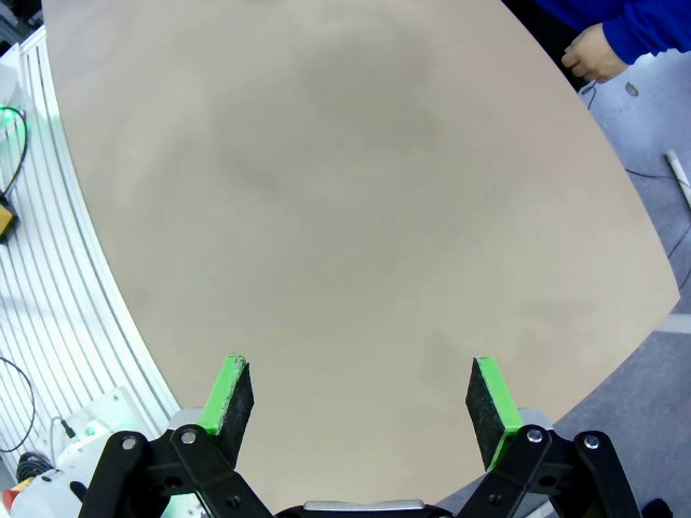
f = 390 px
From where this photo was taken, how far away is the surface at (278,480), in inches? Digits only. 14.6
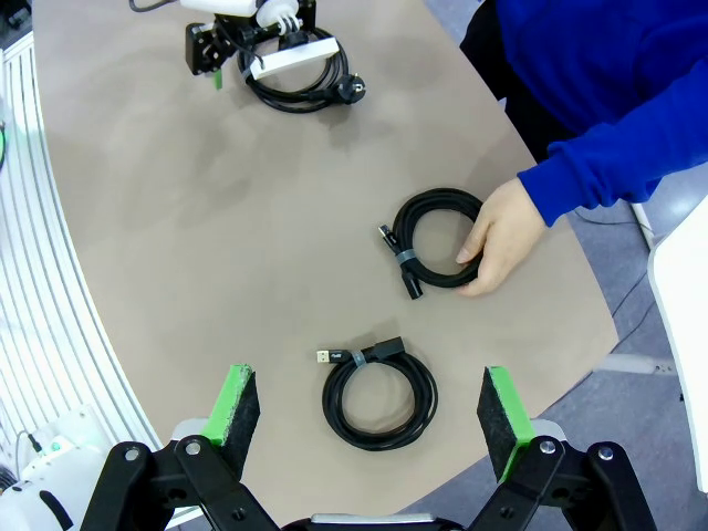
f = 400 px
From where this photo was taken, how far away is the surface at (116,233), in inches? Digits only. 16.5
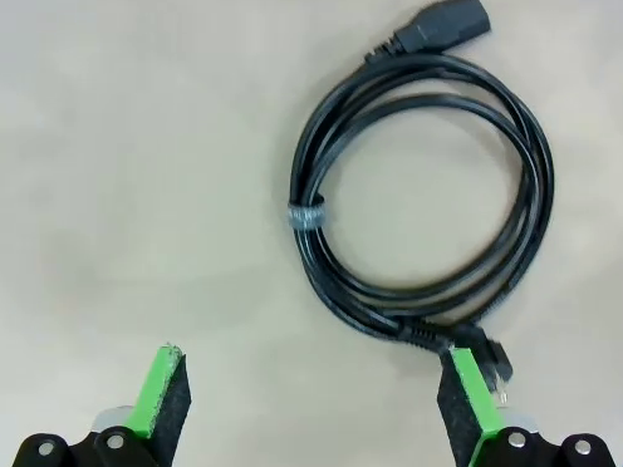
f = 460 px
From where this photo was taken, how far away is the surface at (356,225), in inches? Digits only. 9.2
